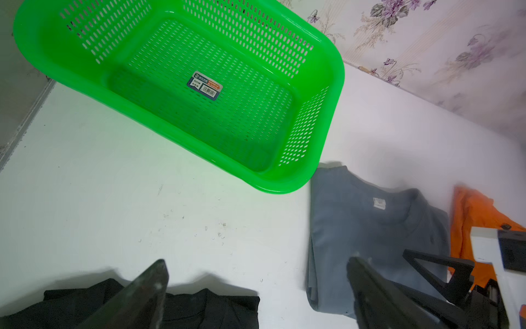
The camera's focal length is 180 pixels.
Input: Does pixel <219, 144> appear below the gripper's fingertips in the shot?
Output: no
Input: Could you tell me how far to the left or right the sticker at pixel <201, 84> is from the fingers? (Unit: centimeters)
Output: 10.3 cm to the left
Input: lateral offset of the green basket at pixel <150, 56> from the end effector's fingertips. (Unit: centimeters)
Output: 18.7 cm to the left
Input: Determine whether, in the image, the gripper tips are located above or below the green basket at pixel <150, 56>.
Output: below
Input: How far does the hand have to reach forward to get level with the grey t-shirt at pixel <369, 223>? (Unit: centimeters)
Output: approx. 19.5 cm
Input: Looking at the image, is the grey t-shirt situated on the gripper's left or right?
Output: right
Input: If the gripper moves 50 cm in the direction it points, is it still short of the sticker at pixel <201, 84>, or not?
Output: no
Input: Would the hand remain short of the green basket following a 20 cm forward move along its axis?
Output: yes
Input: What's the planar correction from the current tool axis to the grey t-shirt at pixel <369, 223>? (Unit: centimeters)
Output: 20.4 cm to the right, 16.0 cm down
